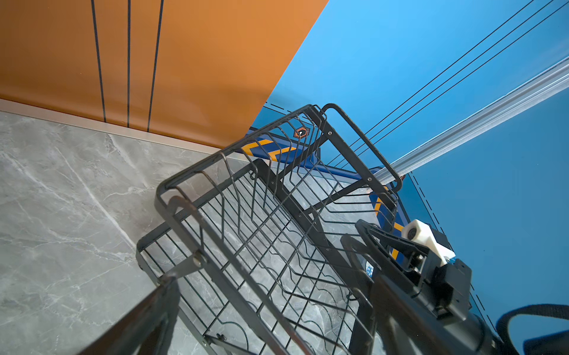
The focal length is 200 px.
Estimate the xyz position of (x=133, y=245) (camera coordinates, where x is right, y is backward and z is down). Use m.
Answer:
(-0.228, -0.317, 0.106)

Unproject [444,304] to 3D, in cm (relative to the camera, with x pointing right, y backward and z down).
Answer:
(14.1, -16.8, 10.3)

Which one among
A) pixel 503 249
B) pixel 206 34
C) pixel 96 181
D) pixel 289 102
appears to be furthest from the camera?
pixel 503 249

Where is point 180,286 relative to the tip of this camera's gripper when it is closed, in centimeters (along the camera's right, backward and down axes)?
(-15.6, -22.9, 11.9)

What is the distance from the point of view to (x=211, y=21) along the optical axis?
0.290 m

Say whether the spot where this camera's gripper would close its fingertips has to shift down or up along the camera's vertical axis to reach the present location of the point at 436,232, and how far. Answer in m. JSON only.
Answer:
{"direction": "down", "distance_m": 0.022}

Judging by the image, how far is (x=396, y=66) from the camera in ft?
1.344

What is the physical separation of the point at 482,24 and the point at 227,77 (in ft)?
1.561

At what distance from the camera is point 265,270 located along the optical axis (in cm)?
41.2

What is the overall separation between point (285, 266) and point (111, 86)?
0.455 metres

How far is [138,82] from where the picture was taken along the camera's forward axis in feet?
1.141

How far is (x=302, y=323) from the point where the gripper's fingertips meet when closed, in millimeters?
390

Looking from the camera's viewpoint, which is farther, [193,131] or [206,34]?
[193,131]

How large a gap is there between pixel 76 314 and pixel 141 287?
0.070m

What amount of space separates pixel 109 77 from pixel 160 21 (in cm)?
13.8

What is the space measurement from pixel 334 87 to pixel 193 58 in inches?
10.98

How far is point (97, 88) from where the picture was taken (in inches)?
13.56

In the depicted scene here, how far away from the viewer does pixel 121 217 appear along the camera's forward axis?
325 mm

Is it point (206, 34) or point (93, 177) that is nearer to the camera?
point (206, 34)

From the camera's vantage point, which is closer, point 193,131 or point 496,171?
point 193,131

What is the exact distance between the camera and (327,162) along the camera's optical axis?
0.681 meters

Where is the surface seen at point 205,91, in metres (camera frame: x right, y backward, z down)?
(-0.138, -0.382, -0.148)

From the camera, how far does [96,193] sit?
1.060ft

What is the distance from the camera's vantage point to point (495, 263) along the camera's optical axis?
0.527 m

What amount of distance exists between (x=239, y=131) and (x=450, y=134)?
25.47 inches

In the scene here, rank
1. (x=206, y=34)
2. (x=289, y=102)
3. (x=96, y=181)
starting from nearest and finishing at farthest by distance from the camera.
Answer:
(x=206, y=34)
(x=96, y=181)
(x=289, y=102)

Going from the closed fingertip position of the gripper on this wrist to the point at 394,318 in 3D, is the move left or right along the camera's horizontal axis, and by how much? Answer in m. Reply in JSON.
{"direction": "right", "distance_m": 0.048}
